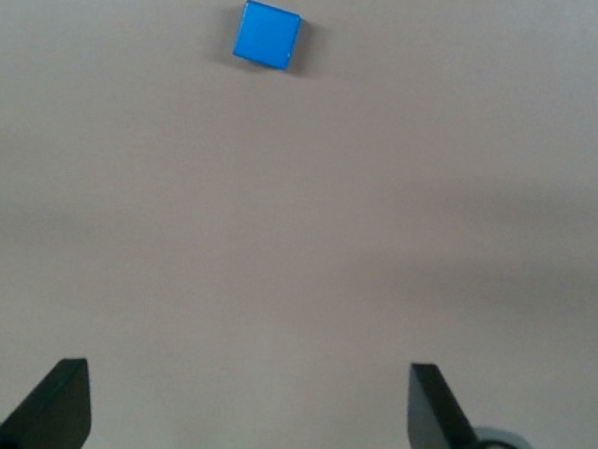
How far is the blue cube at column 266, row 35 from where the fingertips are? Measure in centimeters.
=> 36.8 cm
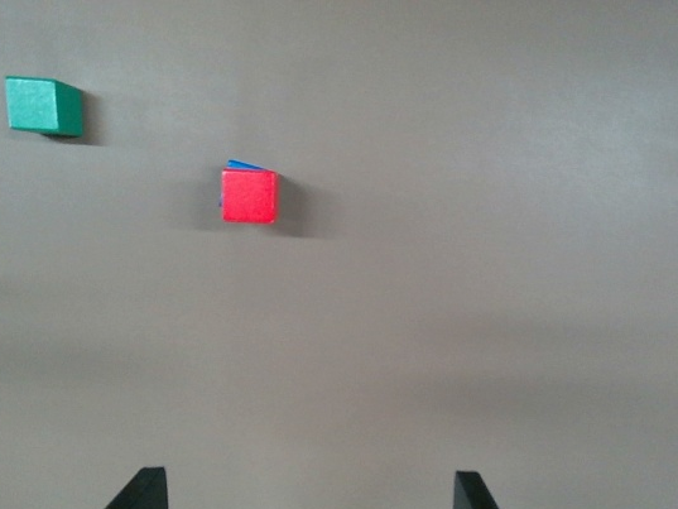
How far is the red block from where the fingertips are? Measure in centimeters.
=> 37.6 cm
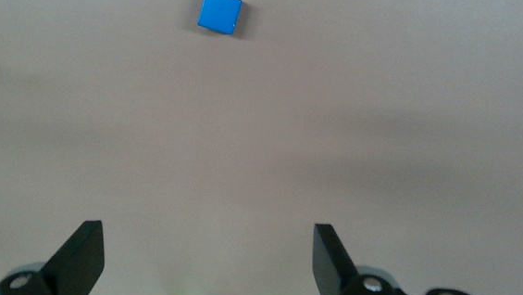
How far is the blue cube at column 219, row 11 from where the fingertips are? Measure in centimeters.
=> 36.8 cm
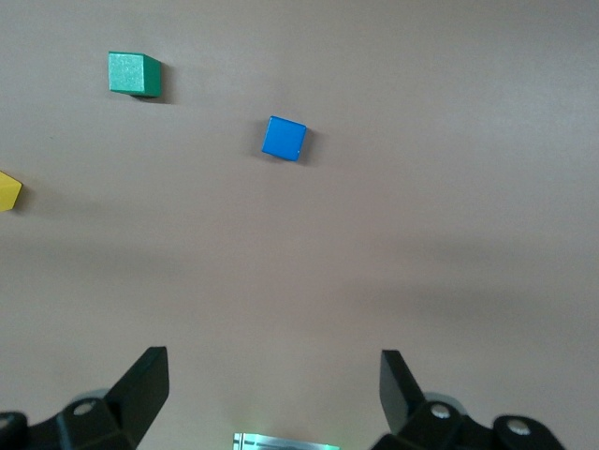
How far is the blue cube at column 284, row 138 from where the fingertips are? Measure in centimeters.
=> 36.9 cm
